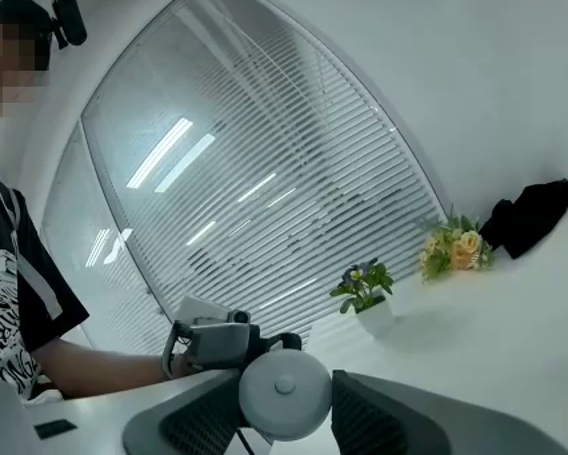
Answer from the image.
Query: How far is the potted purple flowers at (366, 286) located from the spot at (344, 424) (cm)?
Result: Just about 30.9 centimeters.
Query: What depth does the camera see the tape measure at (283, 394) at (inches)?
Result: Depth: 2.9 inches.
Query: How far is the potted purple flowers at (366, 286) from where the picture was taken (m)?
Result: About 0.341 meters.
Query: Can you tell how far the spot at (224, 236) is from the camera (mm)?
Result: Looks like 685 millimeters.
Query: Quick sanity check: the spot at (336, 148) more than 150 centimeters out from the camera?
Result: No.
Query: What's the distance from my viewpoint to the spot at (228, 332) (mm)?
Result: I'd say 116 millimeters.
